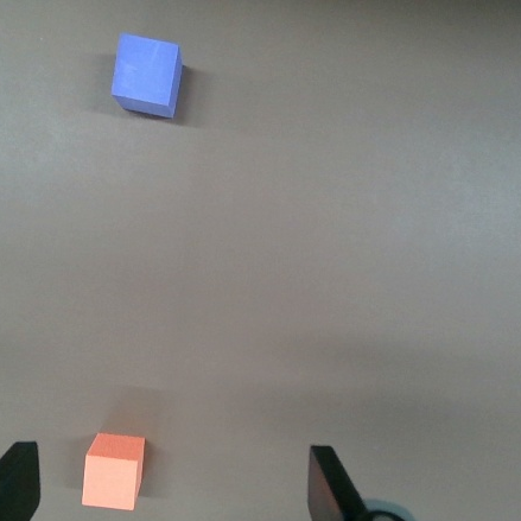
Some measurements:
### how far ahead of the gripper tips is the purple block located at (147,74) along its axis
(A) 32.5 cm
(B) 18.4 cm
(A)

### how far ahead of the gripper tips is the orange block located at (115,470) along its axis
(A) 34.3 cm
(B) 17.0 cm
(A)

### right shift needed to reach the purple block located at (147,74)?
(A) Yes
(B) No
(B)

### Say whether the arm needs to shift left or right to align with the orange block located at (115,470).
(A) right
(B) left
(B)

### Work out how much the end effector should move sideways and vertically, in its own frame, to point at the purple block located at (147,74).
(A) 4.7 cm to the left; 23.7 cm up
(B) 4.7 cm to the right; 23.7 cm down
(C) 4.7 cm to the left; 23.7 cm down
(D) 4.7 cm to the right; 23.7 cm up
(A)

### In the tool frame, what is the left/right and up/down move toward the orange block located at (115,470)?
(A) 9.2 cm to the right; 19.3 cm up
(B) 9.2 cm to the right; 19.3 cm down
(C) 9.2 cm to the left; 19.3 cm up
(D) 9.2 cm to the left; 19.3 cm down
(D)

